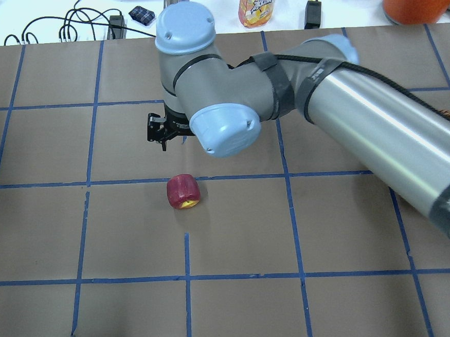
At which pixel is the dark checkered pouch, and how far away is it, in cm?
(139, 14), 121.0 cm
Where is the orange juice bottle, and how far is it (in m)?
(252, 13), 1.140 m
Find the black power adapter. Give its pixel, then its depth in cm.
(312, 19), 115.2 cm
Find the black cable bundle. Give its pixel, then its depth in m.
(86, 18), 1.225 m
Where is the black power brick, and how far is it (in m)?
(115, 20), 1.208 m
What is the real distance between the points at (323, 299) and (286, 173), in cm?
29.8
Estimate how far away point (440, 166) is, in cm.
29.2
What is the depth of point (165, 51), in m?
0.47
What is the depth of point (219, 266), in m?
0.79
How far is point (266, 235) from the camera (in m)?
0.82
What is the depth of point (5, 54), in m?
1.09
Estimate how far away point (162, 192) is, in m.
0.87
